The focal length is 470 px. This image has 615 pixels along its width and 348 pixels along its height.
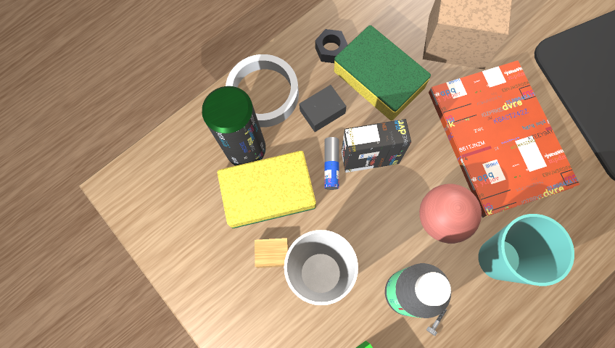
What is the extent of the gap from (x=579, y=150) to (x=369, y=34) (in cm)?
30.8

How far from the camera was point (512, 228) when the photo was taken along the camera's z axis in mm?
517

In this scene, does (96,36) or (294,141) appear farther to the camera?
(96,36)

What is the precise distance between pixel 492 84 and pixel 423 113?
95 millimetres

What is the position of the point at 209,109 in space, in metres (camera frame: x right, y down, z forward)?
(-0.101, -0.067, 0.482)

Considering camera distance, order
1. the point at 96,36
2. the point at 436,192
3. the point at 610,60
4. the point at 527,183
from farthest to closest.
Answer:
the point at 96,36 > the point at 610,60 > the point at 527,183 > the point at 436,192

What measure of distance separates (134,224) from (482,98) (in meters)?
0.47

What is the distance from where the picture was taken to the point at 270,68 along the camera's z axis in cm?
63.8

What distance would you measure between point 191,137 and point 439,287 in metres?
0.37

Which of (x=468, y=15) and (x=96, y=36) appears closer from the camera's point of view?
(x=468, y=15)

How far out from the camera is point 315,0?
1.39m

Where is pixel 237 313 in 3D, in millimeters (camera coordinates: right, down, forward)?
(-83, 166, 556)

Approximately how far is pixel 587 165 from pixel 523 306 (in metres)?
0.20

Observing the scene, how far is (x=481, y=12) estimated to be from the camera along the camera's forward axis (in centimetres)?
56.0

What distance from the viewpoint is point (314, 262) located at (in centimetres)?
56.6

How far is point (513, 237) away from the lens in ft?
1.80

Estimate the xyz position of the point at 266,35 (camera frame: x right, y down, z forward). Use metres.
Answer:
(-0.119, -0.402, 1.365)

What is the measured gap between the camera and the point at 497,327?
1.789 feet

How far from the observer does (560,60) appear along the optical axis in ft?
2.05

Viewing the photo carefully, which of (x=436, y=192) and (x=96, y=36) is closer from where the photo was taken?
(x=436, y=192)

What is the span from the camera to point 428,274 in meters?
0.43

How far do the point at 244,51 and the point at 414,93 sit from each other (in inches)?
33.93

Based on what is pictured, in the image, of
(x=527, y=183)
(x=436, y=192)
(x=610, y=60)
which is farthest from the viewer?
(x=610, y=60)
